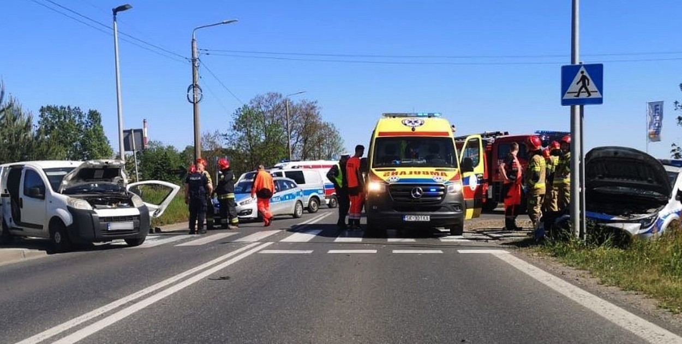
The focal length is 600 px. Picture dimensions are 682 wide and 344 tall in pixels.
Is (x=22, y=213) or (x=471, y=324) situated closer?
(x=471, y=324)

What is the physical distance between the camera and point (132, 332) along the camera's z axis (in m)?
5.55

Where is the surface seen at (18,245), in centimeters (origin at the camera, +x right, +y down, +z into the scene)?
(-705, 162, 1321)

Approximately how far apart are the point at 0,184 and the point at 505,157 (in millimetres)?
15275

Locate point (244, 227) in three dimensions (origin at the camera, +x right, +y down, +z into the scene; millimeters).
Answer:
(-2744, 1569, 17094)

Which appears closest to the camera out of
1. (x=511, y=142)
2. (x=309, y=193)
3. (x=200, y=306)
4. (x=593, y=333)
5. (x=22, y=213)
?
(x=593, y=333)

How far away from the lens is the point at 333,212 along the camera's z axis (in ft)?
83.2

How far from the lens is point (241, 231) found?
15.7 m

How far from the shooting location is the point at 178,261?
10.0 meters

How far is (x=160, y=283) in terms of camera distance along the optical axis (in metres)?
7.99

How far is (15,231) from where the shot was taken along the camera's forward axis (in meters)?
13.2

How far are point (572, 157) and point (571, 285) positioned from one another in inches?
132

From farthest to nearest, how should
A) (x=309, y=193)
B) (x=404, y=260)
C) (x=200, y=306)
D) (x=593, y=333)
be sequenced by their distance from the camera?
1. (x=309, y=193)
2. (x=404, y=260)
3. (x=200, y=306)
4. (x=593, y=333)

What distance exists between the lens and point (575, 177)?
10.1 metres

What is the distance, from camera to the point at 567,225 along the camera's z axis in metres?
10.9

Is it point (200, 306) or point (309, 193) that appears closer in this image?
point (200, 306)

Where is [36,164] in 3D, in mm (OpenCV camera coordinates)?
(-6455, -168, 12805)

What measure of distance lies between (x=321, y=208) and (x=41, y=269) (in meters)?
20.8

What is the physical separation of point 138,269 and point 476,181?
803cm

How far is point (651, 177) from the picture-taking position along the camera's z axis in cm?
1051

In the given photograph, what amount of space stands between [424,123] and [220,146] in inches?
1993

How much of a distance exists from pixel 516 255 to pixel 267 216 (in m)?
8.42
